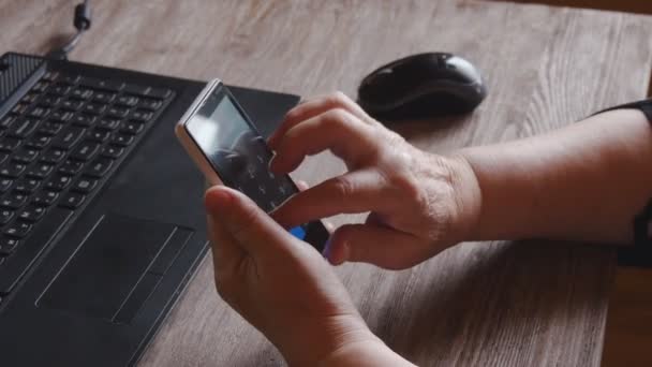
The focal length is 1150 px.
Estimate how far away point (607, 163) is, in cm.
82.8
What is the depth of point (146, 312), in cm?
76.1
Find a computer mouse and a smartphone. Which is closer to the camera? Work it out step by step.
Computer mouse: at (421, 87), depth ≈ 89.2 cm
Smartphone: at (237, 155), depth ≈ 76.0 cm
Comparison: 76.0 < 89.2
Closer to the camera: smartphone
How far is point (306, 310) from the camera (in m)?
0.702
